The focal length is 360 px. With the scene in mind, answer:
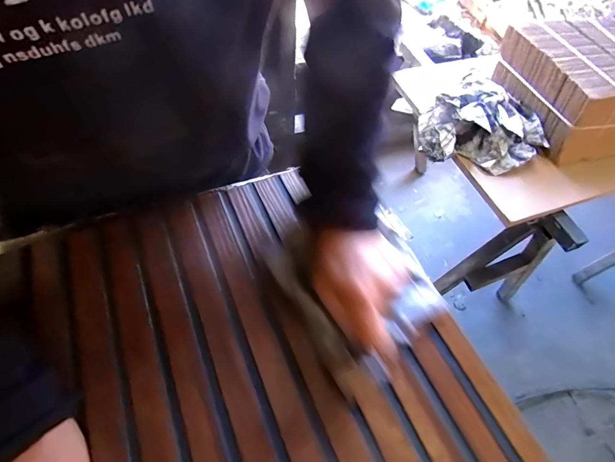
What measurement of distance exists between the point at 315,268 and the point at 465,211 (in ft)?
4.61

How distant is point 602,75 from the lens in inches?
30.33

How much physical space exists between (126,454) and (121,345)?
3.19 inches

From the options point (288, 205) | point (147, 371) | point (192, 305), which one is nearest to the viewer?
point (147, 371)

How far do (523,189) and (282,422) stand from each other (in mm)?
833

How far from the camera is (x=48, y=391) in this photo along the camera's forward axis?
26.7 centimetres

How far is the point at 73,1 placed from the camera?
0.513ft

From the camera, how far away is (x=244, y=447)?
267 mm

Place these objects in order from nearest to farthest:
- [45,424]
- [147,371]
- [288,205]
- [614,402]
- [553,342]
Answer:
[45,424] < [147,371] < [288,205] < [614,402] < [553,342]

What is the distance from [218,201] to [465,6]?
8.919ft

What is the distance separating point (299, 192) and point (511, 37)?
84.5 centimetres

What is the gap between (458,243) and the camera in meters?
1.50

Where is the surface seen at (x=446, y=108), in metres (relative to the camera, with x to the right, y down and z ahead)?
(0.327, -0.288, 0.827)

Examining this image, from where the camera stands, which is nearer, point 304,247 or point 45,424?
point 45,424

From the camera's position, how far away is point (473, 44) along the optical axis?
6.648ft

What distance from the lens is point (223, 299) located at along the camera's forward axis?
32.6cm

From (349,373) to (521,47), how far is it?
0.94 m

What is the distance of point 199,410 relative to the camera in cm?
27.9

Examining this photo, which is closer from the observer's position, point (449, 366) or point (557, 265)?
point (449, 366)

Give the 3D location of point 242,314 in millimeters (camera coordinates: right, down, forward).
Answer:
(-58, 74, 321)

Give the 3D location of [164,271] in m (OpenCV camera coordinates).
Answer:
(-0.135, 0.038, 0.339)

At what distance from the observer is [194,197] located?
39.3 cm
